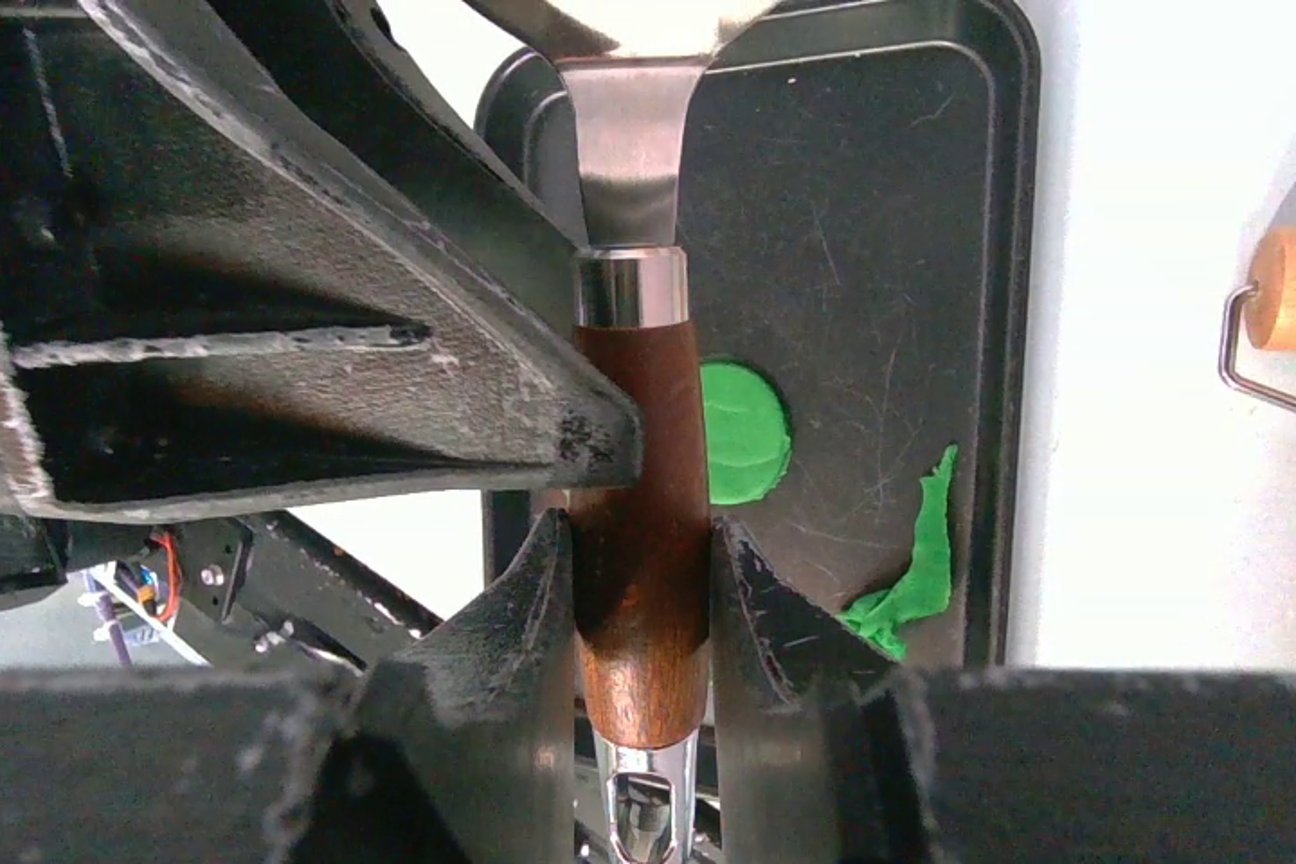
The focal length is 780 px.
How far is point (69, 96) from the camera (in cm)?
8.9
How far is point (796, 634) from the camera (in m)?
0.086
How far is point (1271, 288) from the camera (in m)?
0.244
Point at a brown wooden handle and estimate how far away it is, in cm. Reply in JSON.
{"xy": [643, 522], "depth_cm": 12.6}
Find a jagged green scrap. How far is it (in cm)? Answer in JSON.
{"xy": [918, 594], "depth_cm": 31.7}
